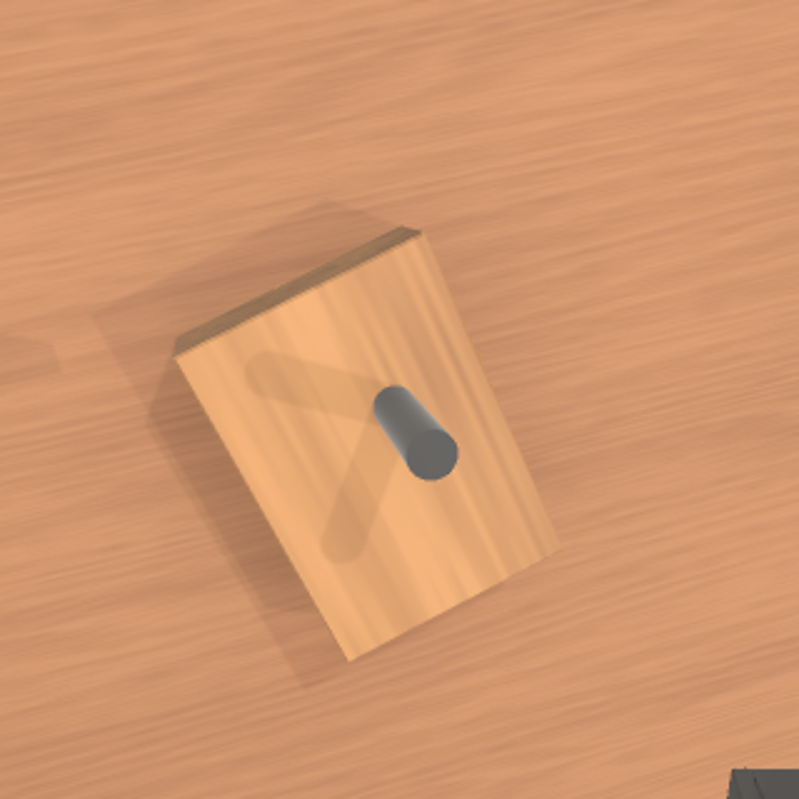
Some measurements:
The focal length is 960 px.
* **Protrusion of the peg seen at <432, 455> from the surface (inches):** 1.3
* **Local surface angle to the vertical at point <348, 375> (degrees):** 90
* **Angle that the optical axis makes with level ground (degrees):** 74
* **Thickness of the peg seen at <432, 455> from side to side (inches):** 0.3
